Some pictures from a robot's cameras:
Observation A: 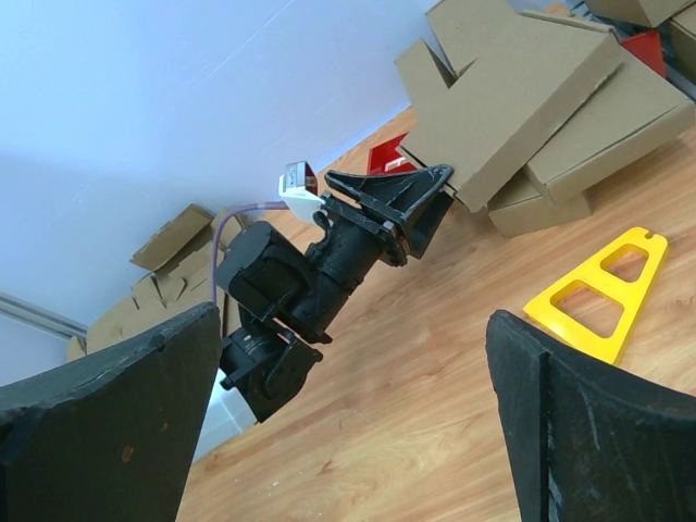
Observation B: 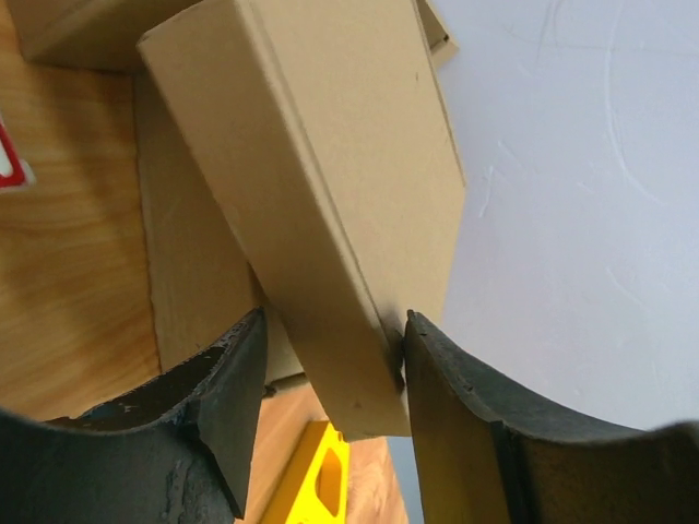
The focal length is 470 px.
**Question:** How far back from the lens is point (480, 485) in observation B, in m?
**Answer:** 0.070 metres

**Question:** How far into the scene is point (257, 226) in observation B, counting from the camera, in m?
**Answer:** 0.122 metres

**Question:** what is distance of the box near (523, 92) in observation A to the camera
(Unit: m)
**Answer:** 0.438 metres

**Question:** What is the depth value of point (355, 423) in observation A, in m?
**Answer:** 0.515 metres

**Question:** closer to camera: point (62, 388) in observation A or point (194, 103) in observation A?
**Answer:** point (62, 388) in observation A

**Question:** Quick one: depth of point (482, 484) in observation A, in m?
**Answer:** 0.400 metres

